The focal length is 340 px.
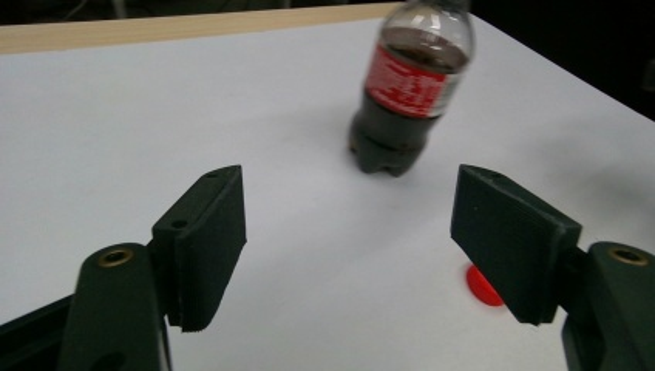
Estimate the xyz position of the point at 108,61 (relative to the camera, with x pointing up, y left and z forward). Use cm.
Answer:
(11.4, 20.0, 30.4)

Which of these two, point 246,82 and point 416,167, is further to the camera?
point 246,82

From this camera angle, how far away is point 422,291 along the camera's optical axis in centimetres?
21.5

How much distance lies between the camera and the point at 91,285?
61mm

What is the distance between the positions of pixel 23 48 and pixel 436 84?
0.359m

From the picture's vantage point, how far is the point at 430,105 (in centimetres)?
22.6

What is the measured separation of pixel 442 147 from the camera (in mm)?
315

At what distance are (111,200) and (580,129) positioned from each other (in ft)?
1.550

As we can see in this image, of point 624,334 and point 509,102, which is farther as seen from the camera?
point 509,102

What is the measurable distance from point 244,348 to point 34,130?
0.217 meters

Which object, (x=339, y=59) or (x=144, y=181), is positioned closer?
(x=144, y=181)

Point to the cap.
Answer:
[481,283]

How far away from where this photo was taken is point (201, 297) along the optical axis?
0.074 m

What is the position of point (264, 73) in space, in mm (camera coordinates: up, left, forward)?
(113, 63, 338)

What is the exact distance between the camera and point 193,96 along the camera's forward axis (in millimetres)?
295

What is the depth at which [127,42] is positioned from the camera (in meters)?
0.344

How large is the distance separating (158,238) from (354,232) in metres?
0.173

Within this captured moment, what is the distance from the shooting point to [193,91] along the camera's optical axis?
299 mm

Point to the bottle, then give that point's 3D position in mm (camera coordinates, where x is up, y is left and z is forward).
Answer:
(410, 85), at (65, -53, 217)
